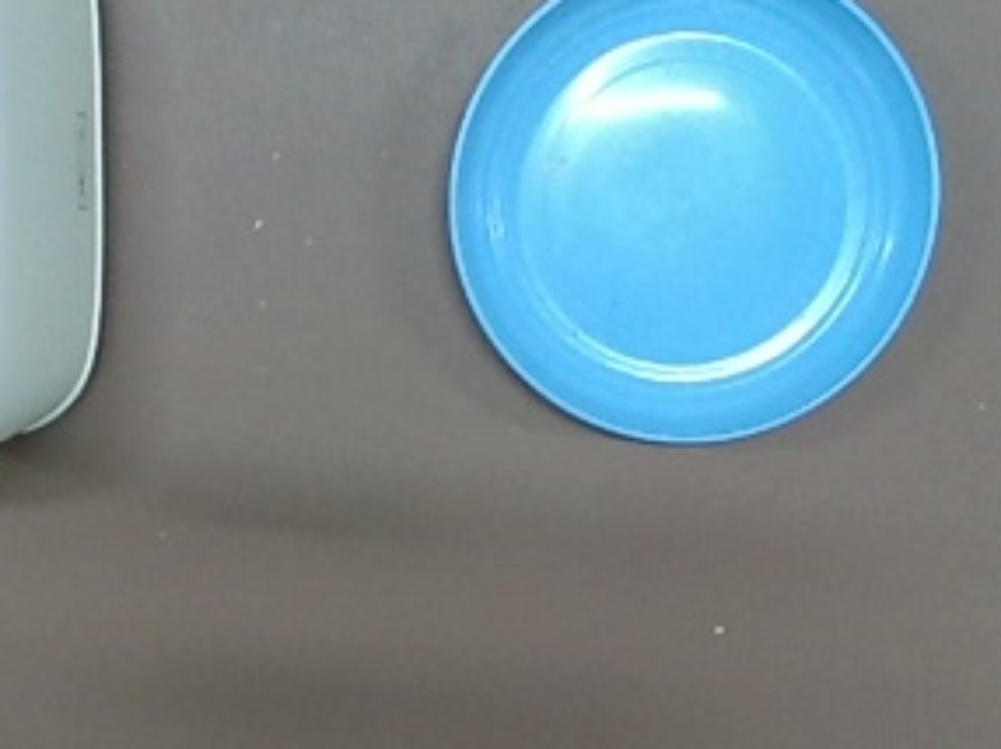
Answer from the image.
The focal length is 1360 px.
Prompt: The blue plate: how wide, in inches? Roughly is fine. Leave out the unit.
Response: 8

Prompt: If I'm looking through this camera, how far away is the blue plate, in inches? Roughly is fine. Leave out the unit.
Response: 22

